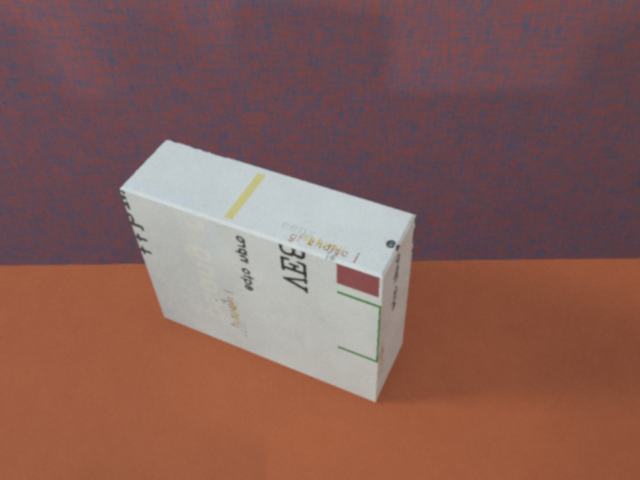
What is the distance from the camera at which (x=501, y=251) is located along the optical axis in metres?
0.650

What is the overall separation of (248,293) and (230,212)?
3.2 cm

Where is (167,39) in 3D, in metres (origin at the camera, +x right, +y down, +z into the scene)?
(-0.110, -0.145, 0.482)

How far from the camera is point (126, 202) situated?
20.7 cm

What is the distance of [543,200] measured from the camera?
1.963 ft

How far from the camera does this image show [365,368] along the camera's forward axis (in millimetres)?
213

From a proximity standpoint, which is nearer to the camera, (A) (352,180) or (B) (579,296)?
(B) (579,296)

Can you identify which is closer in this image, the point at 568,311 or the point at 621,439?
the point at 621,439

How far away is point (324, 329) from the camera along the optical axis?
0.682 feet

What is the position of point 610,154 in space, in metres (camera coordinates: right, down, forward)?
(0.242, -0.071, 0.558)

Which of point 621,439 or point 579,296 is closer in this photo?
point 621,439

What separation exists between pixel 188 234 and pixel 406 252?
0.217ft

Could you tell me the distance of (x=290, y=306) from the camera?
0.207 meters

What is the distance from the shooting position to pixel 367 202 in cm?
19.5

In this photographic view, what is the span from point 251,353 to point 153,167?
0.252 feet

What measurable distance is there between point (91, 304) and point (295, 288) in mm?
102

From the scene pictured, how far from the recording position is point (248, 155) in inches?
22.17
